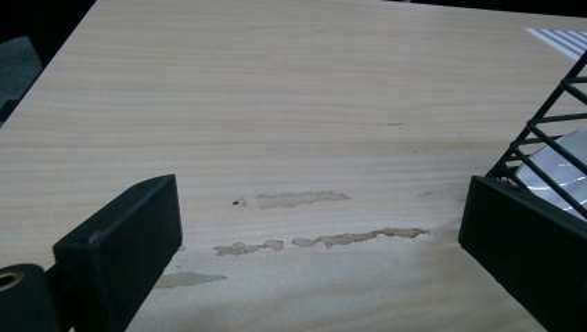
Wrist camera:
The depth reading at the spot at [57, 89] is 19 centimetres.
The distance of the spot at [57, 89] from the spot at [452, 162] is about 25 centimetres.
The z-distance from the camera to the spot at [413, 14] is 37 centimetres.
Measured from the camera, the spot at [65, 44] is 23 centimetres away.
